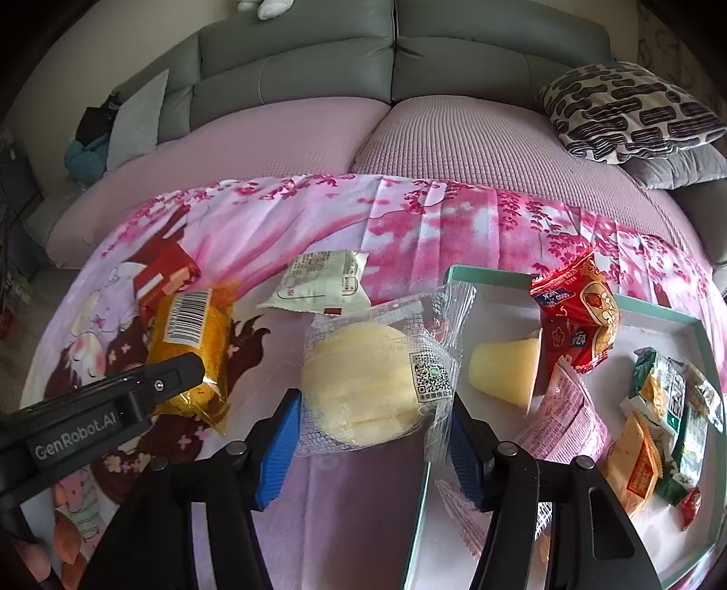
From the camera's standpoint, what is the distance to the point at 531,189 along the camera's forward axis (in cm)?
27.6

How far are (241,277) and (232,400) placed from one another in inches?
4.21

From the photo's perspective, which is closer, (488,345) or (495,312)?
(488,345)

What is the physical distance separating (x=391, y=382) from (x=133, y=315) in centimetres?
25.8

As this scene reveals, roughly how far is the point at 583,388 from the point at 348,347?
4.98 inches

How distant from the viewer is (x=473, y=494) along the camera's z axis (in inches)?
2.65

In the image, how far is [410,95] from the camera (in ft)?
2.03

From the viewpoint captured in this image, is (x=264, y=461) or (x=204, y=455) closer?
(x=264, y=461)

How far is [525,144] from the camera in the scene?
328 millimetres

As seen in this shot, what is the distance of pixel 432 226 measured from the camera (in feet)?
0.75

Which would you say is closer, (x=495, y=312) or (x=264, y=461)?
(x=264, y=461)

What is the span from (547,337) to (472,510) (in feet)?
0.39

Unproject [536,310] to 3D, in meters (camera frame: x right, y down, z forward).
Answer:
(0.119, -0.007, 0.172)

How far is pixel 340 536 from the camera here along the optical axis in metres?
0.11

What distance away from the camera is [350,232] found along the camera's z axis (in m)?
0.23

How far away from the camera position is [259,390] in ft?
0.54

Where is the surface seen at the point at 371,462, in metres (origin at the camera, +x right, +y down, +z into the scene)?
(0.002, 0.076, 0.136)

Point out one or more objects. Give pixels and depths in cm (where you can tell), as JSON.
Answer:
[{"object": "green-edged tray", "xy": [482, 275], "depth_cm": 16.7}, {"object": "clear-wrapped pale yellow bun", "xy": [364, 377]}, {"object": "patterned pillow", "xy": [627, 109]}, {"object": "red packet", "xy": [577, 313], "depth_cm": 11.9}, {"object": "white-green packet", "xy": [323, 282], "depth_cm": 16.4}, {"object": "yellow jelly cup", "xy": [505, 372], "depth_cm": 12.7}]
